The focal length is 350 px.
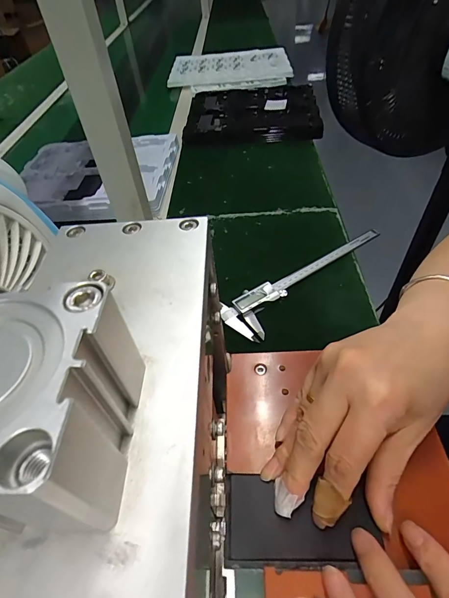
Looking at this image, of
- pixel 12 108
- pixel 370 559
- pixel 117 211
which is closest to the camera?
pixel 370 559

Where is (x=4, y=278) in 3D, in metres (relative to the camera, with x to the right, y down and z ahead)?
(-0.191, -0.018, 0.302)

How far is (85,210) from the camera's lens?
60.4 centimetres

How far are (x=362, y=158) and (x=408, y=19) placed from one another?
320mm

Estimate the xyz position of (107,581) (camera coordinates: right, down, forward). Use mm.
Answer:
(-28, 68, 83)

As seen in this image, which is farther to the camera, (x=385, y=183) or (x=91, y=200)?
(x=385, y=183)

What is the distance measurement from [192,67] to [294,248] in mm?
896

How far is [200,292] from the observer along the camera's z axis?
144 millimetres

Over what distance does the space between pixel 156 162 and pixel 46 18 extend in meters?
0.370

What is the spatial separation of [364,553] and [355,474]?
4.0 cm

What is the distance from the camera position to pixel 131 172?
0.432 meters

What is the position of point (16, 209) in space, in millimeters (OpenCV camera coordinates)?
(-193, -83, 321)

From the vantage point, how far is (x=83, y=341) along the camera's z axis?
0.269 ft

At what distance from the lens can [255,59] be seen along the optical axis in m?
1.141

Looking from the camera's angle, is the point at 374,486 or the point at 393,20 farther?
the point at 393,20

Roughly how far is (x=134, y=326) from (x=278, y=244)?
0.483 meters

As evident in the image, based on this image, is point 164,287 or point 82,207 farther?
point 82,207

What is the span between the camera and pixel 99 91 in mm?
362

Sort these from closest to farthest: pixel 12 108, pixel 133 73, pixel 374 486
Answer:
pixel 374 486 → pixel 12 108 → pixel 133 73

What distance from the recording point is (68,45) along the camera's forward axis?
330 mm

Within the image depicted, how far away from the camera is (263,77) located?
1.026 metres

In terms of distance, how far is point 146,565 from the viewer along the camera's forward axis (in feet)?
0.277

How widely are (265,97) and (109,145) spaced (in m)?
0.632
